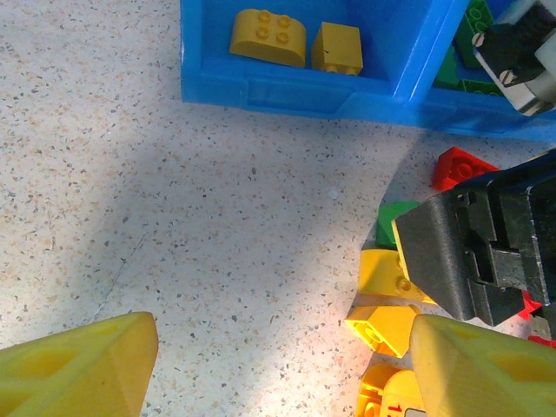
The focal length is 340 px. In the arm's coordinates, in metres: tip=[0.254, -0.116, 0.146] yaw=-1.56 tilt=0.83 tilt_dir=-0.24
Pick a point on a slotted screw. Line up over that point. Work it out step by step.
Slotted screw: at (479, 39)
Going straight down, the gripper lands at: (229, 325)
Gap right in the picture ≈ 0.077 m
Gap up in the picture ≈ 0.109 m
Picture right, in the arm's axes = (cos(yaw), sin(yaw)) = (cos(-1.56), sin(-1.56)) = (0.011, -1.000)
Picture up, in the arm's axes = (-sin(yaw), cos(yaw)) = (1.000, 0.011)
Move = gap right × picture right + gap up × picture up = 0.077 × (0.011, -1.000) + 0.109 × (1.000, 0.011) = (0.110, -0.076) m
New position = tip + move = (0.254, -0.116) + (0.110, -0.076) = (0.364, -0.192) m
Distance to move = √(0.110² + (-0.076)²) = 0.134 m
Already lined up (within 0.02 m)? 0.134 ≥ 0.02, so no
